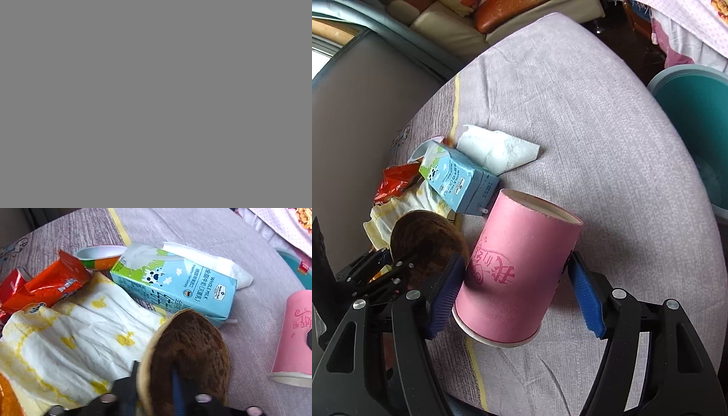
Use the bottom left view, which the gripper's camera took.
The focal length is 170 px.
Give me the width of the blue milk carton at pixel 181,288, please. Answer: 57 mm
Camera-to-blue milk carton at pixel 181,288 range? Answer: 152 mm
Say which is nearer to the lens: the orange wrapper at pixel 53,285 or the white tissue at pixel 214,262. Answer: the orange wrapper
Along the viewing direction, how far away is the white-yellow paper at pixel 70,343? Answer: 126 mm
